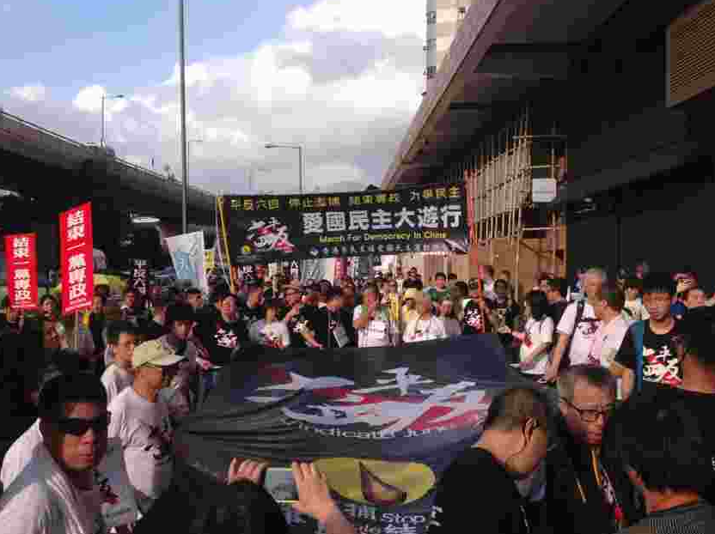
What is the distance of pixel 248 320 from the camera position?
495 inches

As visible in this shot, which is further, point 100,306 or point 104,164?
point 104,164

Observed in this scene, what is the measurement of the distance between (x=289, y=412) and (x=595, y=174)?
1471 centimetres

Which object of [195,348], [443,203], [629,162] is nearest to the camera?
[195,348]

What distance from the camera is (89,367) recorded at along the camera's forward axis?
7.91 metres

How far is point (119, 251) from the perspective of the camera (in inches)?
2215

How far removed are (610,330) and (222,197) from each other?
5.69 m

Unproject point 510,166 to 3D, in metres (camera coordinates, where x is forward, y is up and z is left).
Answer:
(25.51, 2.77, -4.23)

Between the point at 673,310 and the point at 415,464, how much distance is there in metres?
6.34

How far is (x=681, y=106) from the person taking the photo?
12082 mm

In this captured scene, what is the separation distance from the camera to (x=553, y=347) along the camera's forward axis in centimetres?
949

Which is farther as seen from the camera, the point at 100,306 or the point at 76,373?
the point at 100,306

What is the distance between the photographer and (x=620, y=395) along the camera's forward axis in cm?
662

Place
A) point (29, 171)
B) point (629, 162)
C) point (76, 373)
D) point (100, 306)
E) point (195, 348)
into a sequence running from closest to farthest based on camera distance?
point (76, 373) → point (195, 348) → point (100, 306) → point (629, 162) → point (29, 171)

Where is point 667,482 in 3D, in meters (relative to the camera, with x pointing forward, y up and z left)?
(2.41, -0.57, -0.81)

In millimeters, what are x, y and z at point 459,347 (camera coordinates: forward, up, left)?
(5342, -469, -593)

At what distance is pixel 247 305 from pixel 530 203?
11.3 m

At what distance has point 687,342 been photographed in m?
4.20

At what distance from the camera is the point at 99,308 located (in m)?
12.7

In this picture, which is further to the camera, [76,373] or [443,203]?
[443,203]

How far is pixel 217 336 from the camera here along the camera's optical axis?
10.3 metres

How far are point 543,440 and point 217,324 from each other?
25.4 feet

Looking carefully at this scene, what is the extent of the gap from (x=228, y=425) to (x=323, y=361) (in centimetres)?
71
